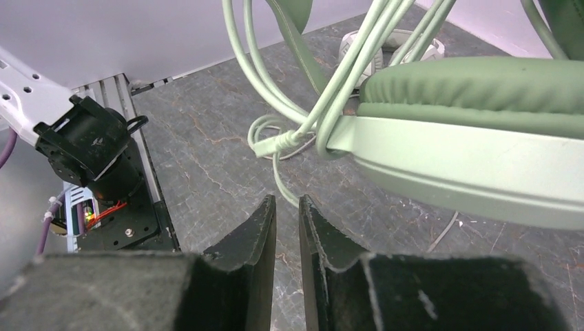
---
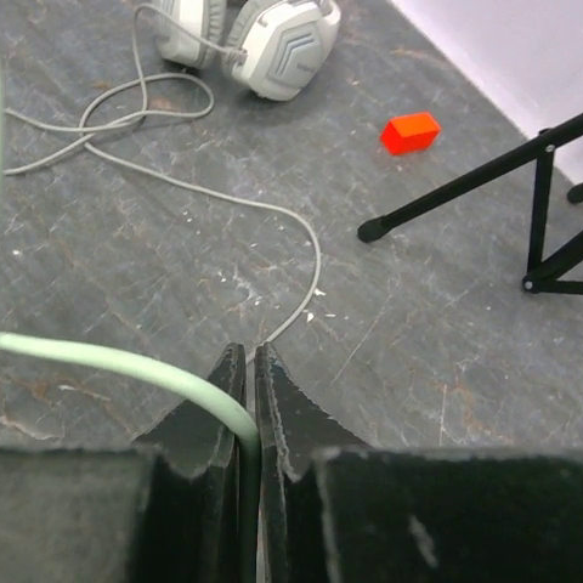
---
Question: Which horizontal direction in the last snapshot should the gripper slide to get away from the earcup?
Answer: right

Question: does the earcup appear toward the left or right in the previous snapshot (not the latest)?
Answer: right

